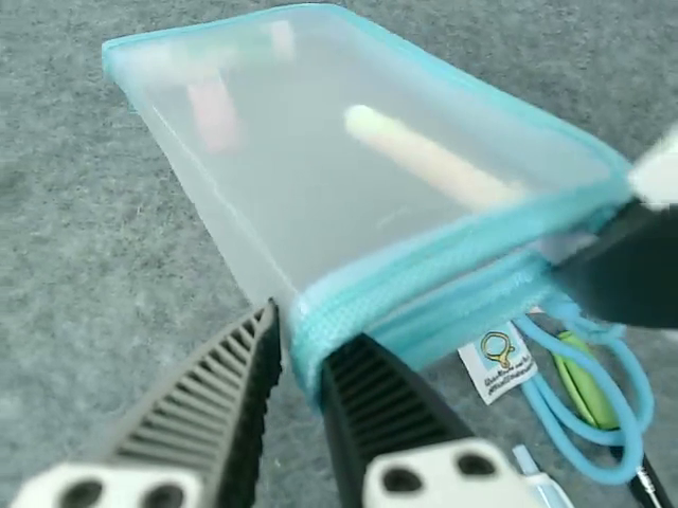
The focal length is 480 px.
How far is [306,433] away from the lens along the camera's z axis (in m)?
0.169

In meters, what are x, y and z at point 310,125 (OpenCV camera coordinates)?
(-0.008, -0.053, 0.203)

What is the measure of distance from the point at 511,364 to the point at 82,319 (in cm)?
15.8

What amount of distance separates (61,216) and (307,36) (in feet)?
0.476

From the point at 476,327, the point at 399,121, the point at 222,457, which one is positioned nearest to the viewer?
the point at 222,457

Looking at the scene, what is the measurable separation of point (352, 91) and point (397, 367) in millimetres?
152

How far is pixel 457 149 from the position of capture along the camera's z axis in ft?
0.654

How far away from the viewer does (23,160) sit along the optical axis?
19.1cm

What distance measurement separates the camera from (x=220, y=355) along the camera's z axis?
107 millimetres

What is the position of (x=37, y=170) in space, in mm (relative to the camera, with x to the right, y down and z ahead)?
(-114, -31, 189)

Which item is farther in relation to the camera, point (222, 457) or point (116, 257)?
point (116, 257)

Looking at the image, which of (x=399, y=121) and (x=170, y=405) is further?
(x=399, y=121)

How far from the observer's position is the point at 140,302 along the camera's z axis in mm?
175

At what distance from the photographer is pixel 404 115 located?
0.213 metres

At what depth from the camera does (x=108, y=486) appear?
0.069 meters

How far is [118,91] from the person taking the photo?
208 mm

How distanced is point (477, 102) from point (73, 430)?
0.205 m

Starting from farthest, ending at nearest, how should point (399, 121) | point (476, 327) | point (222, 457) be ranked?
point (399, 121)
point (476, 327)
point (222, 457)

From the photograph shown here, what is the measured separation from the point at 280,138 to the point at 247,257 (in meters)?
0.056

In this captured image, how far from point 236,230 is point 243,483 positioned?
0.318 ft

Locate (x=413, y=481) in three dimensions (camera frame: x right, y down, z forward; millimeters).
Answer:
(13, 35, 74)

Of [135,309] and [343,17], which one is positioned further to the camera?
[343,17]

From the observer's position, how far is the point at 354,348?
11.4 centimetres
